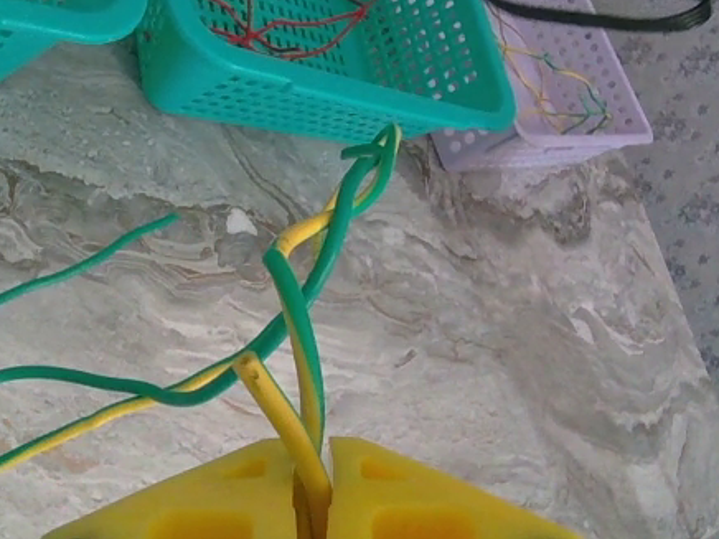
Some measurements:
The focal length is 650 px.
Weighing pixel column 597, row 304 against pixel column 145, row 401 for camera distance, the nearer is pixel column 145, row 401.
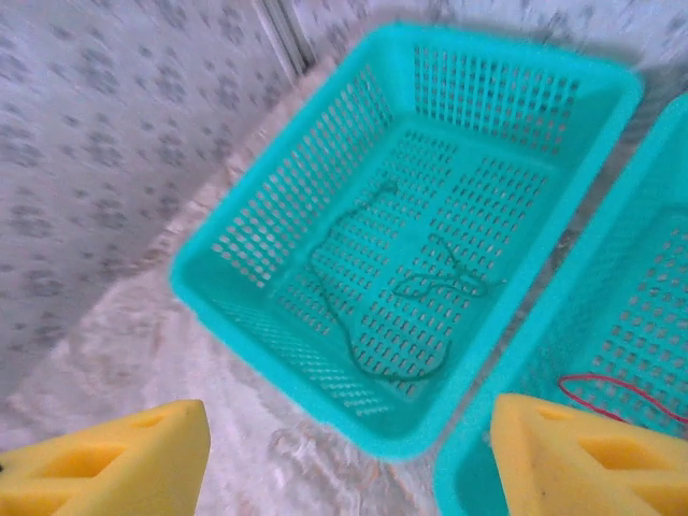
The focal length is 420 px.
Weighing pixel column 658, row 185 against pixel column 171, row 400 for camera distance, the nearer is pixel column 658, row 185.
